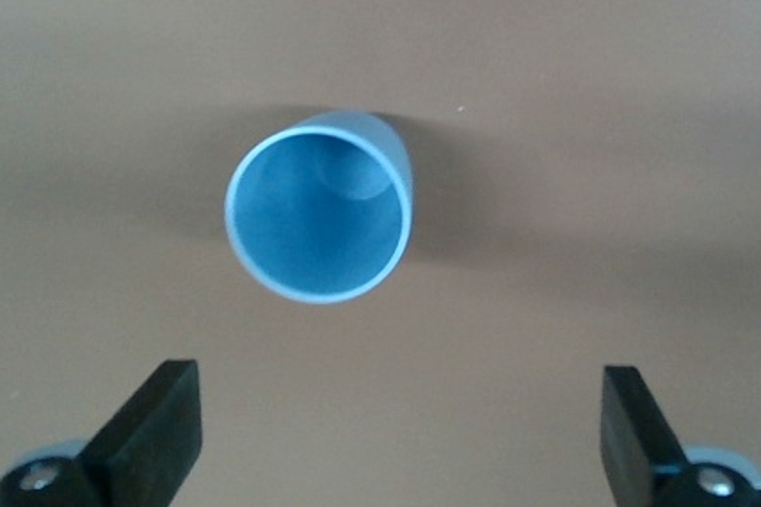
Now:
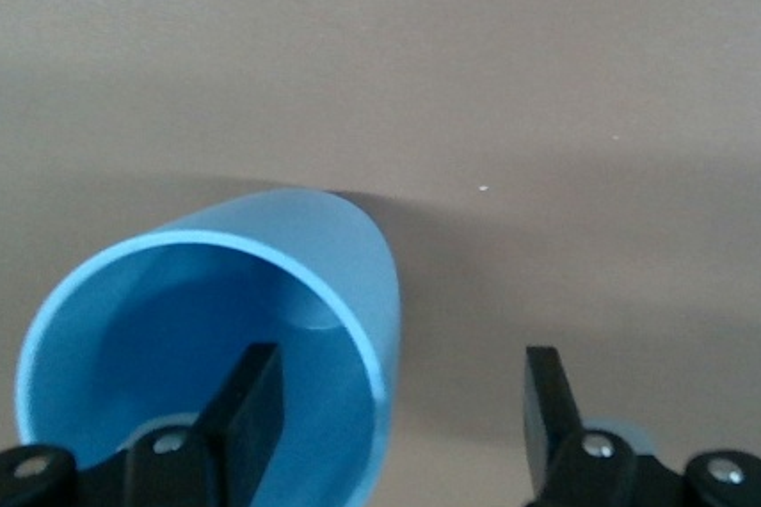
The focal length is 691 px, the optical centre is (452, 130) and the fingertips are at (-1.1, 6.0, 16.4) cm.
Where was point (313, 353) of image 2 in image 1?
[361, 209]
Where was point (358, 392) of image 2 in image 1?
[391, 224]
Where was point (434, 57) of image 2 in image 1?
[432, 28]
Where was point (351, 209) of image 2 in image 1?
[382, 122]
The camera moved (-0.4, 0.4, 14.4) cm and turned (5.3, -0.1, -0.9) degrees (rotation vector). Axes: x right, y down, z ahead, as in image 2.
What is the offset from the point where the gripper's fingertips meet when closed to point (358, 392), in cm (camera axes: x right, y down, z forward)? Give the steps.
In image 1: (391, 224)
Lens distortion: small
Corrected for the turn = (391, 224) rotated by (-5.3, 0.1, 0.9) degrees = (389, 289)
Parallax in y = 289 - 392 = -103 px
Pixels from centre = 289 - 130 = 159 px
Depth = (focal length × move down - pixels from centre × move ahead) / parallax = (691 × 0.4 - 159 × 14.4) / (-103) = (276.4 - 2289.6) / (-103) = -2013.2 / (-103) = 19.5 cm
Right of the camera = (x - centre x) × depth / focal length = (358 - 452) × 19.5 / 691 = -2.7 cm
Down from the camera = (y - centre y) × depth / focal length = (392 - 130) × 19.5 / 691 = 7.4 cm
From the fingertips = (right, down, depth) - fingertips = (-2.7, 7.4, 19.5) - (-1.1, 6.0, 16.4) = (-1.6, 1.4, 3.1) cm
Between the fingers? no
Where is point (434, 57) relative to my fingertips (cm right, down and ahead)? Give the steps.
In image 1: (432, 28)
Lens distortion: small
Corrected for the turn = (432, 28) rotated by (-5.3, 0.1, 0.9) degrees = (434, 92)
Parallax in y = 92 - 57 = 35 px
Pixels from centre = 92 - 130 = -38 px
Depth = (focal length × move down - pixels from centre × move ahead) / parallax = (691 × 0.4 - (-38) × 14.4) / 35 = (276.4 - (-547.2)) / 35 = 823.6 / 35 = 23.5 cm
Right of the camera = (x - centre x) × depth / focal length = (434 - 452) × 23.5 / 691 = -0.6 cm
Down from the camera = (y - centre y) × depth / focal length = (57 - 130) × 23.5 / 691 = -2.5 cm
From the fingertips = (right, down, depth) - fingertips = (-0.6, -2.5, 23.5) - (-1.1, 6.0, 16.4) = (0.5, -8.5, 7.1) cm
Between the fingers? no
